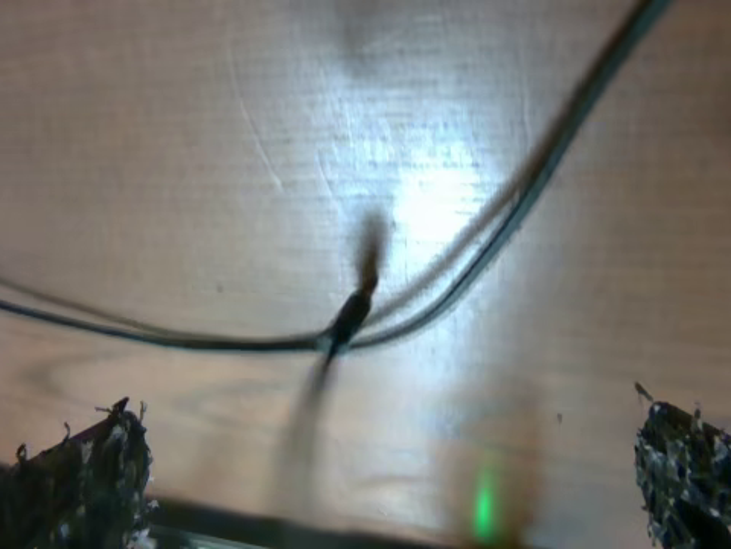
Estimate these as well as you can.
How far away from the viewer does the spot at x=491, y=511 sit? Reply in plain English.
I'd say 26.9 centimetres.
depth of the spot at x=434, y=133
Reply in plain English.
About 12.6 centimetres from the camera.
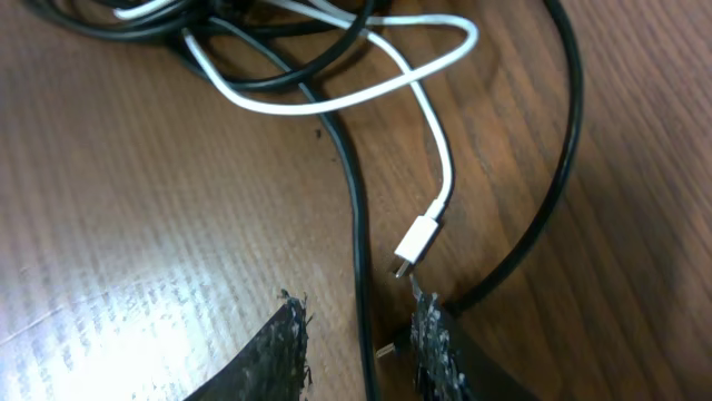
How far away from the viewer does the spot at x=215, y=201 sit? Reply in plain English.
I'd say 13.5 centimetres.
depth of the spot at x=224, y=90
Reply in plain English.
About 13.6 centimetres from the camera.
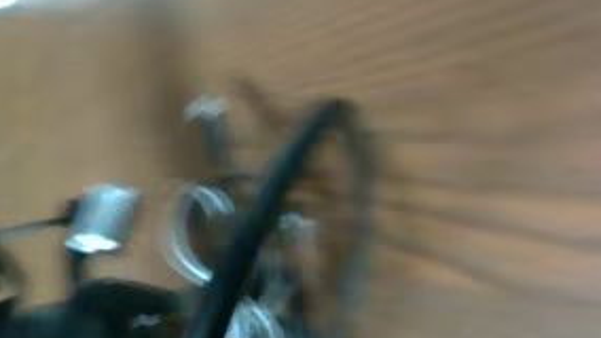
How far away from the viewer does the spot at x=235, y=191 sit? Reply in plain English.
I'd say 41.8 centimetres.
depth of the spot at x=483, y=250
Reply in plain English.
About 25.8 centimetres from the camera.
